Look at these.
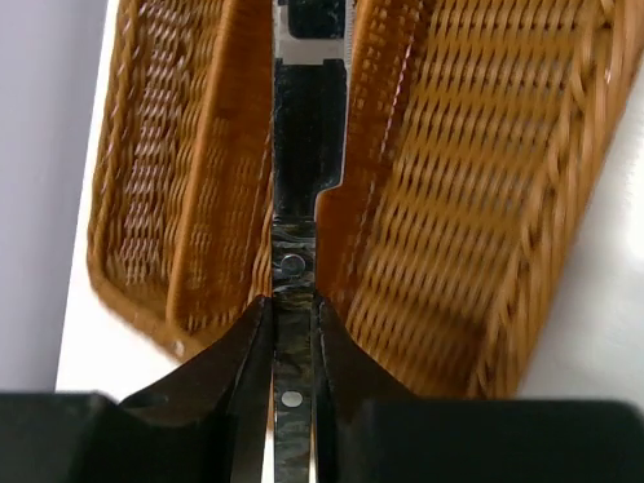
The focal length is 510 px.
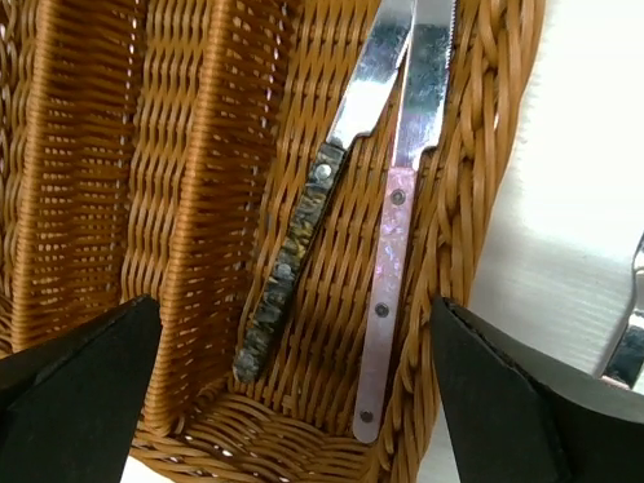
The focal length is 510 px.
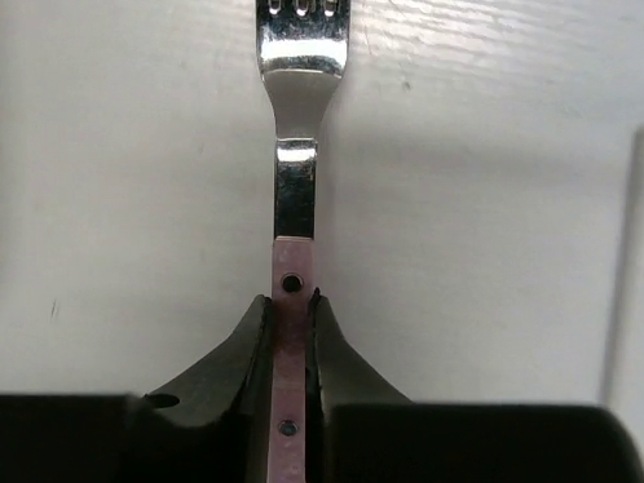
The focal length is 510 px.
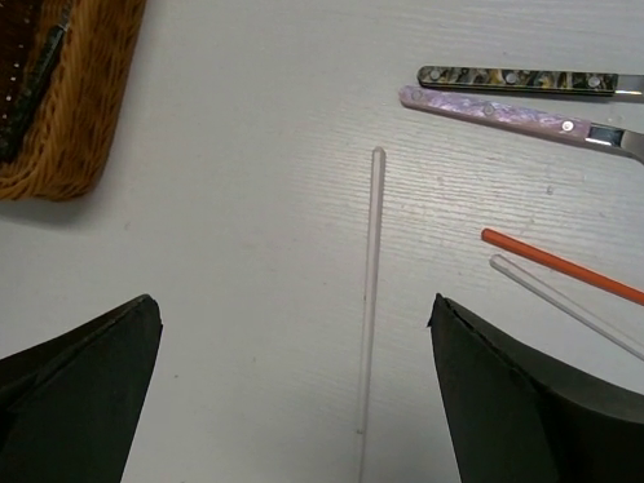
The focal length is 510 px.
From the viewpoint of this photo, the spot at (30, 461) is 0.08m away.
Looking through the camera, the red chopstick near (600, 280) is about 0.29m away.
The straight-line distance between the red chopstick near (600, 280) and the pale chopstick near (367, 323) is 0.14m.
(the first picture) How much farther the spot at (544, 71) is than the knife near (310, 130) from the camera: 0.10m.
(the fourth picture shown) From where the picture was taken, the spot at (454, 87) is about 0.32m away.
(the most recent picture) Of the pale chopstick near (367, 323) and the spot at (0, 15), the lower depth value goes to the pale chopstick near (367, 323).
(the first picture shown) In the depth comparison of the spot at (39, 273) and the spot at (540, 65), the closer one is the spot at (540, 65).
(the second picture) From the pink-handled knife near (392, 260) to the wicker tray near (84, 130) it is 0.16m.
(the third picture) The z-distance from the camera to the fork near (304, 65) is 0.14m.
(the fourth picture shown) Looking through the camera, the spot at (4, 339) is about 0.41m away.
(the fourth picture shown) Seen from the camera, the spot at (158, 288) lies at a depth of 0.37m.
